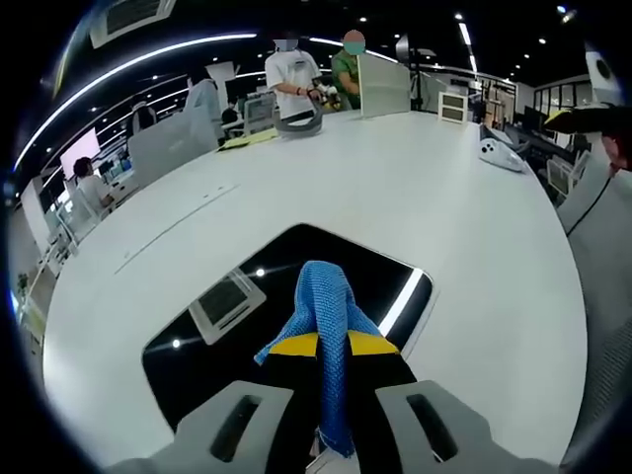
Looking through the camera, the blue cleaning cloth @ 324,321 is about 0.11 m away.
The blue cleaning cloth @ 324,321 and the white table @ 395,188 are 0.24 m apart.
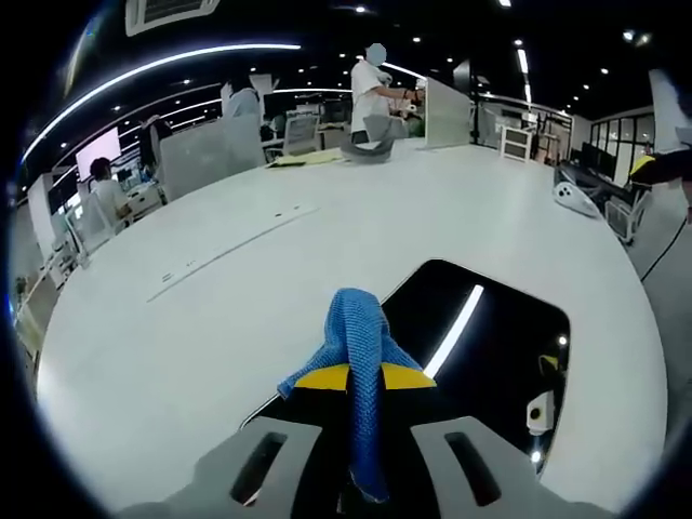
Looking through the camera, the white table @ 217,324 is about 0.17 m away.
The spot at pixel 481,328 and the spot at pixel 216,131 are 1.06 m apart.
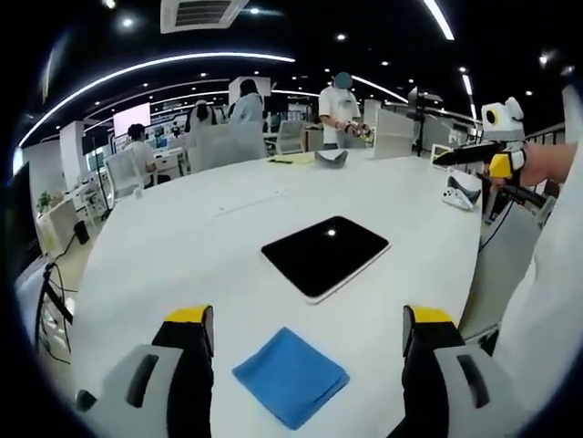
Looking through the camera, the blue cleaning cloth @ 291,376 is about 0.16 m away.
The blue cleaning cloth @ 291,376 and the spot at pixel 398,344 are 0.14 m apart.
